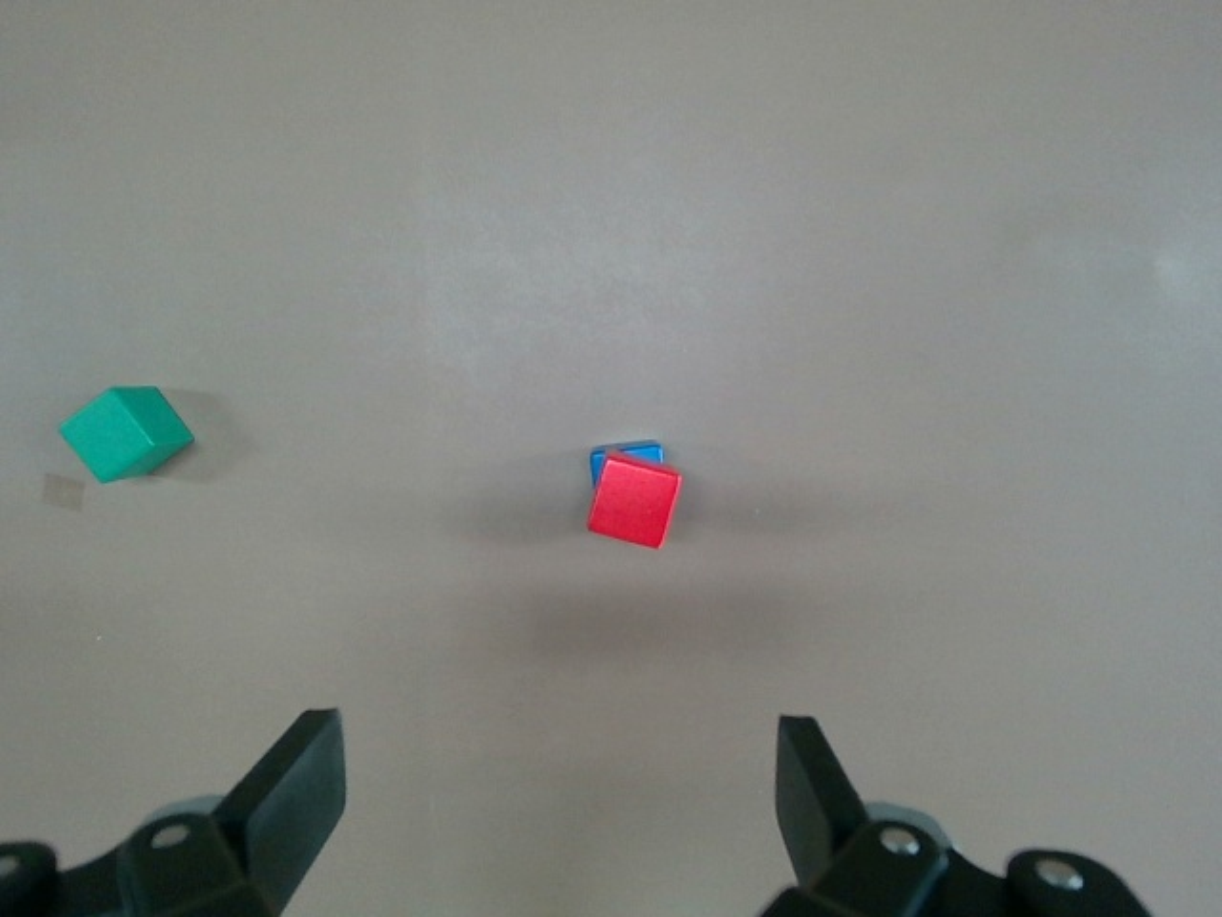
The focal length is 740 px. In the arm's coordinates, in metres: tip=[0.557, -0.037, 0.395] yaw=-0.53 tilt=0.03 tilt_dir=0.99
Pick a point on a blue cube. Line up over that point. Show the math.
Blue cube: at (652, 453)
Where the gripper would land: (593, 515)
Error right in the picture: about 0.040 m
Error up in the picture: about 0.034 m
Picture right, in the arm's axes = (cos(yaw), sin(yaw)) = (cos(-0.53), sin(-0.53)) = (0.863, -0.506)
Picture up, in the arm's axes = (-sin(yaw), cos(yaw)) = (0.506, 0.863)
Move = error right * picture right + error up * picture up = 0.040 * (0.863, -0.506) + 0.034 * (0.506, 0.863) = (0.052, 0.009) m
Target = tip + move = (0.557, -0.037) + (0.052, 0.009) = (0.609, -0.028) m
Distance to move = sqrt(0.052^2 + 0.009^2) = 0.053 m
Lined up before the move (within 0.02 m)? 0.053 >= 0.02, so no
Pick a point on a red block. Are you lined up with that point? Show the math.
Red block: at (634, 503)
Where the gripper would land: (593, 515)
Error right in the picture: about 0.026 m
Error up in the picture: about 0.007 m
Picture right, in the arm's axes = (cos(yaw), sin(yaw)) = (cos(-0.53), sin(-0.53)) = (0.863, -0.506)
Picture up, in the arm's axes = (-sin(yaw), cos(yaw)) = (0.506, 0.863)
Move = error right * picture right + error up * picture up = 0.026 * (0.863, -0.506) + 0.007 * (0.506, 0.863) = (0.026, -0.007) m
Target = tip + move = (0.557, -0.037) + (0.026, -0.007) = (0.583, -0.044) m
Distance to move = sqrt(0.026^2 + (-0.007)^2) = 0.027 m
Lined up (within 0.02 m)? 0.027 >= 0.02, so no
